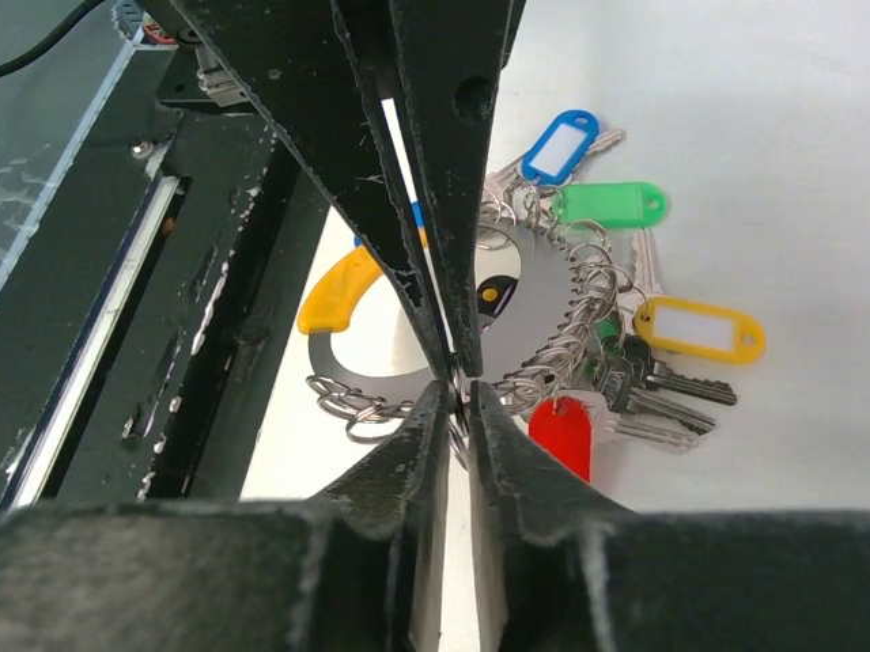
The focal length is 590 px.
Prompt: With the origin at the red tag at (x=562, y=421) and x increasing to the right in the image, is the yellow tag at (x=710, y=332)'s x coordinate positive or negative?
[A] negative
[B] positive
Response: [B] positive

Prompt: Suppose this picture is shown in a mirrored, selfie-style preview. Does the red tag at (x=562, y=421) appear on the right or left side of the yellow tag at (x=710, y=332)?
[A] right
[B] left
Response: [A] right

